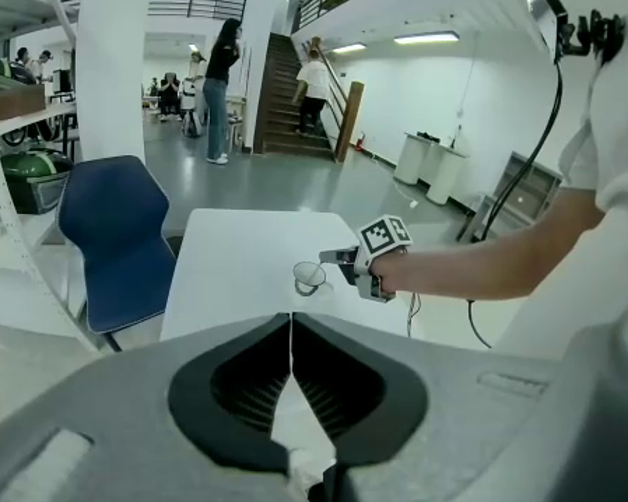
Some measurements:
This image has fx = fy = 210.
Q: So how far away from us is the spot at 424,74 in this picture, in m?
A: 2.668 meters
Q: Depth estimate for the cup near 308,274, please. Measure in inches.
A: 19.8 inches
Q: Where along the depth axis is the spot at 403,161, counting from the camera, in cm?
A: 306.7 centimeters
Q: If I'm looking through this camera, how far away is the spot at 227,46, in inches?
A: 55.1 inches
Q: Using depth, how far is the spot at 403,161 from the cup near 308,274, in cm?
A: 329.9 centimeters
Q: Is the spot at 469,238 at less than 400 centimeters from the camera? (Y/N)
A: Y
